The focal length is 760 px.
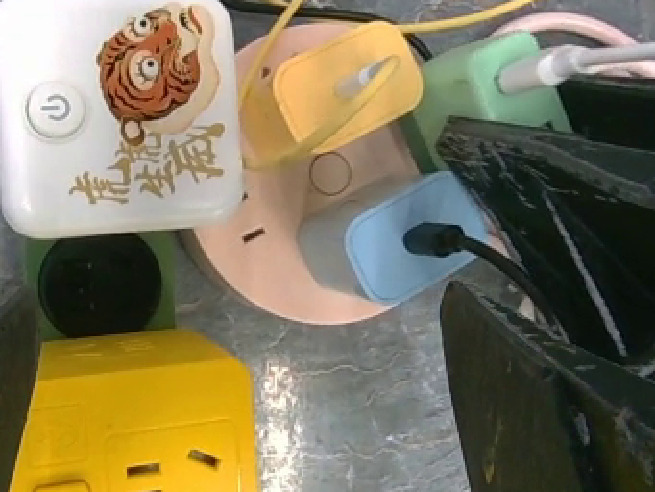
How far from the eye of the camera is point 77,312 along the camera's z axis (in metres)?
0.222

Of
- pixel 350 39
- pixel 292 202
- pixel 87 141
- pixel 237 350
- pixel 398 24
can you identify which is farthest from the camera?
pixel 398 24

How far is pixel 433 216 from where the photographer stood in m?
0.219

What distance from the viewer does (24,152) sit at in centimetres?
16.0

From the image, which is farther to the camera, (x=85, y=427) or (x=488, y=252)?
(x=488, y=252)

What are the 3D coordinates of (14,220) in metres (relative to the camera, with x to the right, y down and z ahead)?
(-0.070, -0.006, 0.162)

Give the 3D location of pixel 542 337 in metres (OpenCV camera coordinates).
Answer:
(0.032, 0.014, 0.119)

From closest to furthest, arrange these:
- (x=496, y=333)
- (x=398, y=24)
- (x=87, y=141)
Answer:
(x=496, y=333), (x=87, y=141), (x=398, y=24)

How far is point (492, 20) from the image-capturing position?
0.306 m

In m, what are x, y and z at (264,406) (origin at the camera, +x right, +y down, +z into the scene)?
(-0.023, 0.058, 0.274)

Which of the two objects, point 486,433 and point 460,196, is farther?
point 460,196

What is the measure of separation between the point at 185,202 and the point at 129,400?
47 millimetres

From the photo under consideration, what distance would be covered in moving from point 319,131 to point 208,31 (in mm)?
43

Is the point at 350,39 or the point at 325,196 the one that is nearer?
the point at 350,39

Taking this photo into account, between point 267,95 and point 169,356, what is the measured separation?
0.073 m

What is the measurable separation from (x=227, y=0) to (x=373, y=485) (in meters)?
0.186

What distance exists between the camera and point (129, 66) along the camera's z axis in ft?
0.552

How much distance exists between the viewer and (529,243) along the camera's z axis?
8.03 inches

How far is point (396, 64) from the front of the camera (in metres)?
0.196

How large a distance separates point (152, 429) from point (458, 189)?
10.9cm

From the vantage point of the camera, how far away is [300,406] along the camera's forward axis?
0.279 m

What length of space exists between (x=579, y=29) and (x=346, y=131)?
15.3 cm

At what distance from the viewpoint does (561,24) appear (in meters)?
0.308
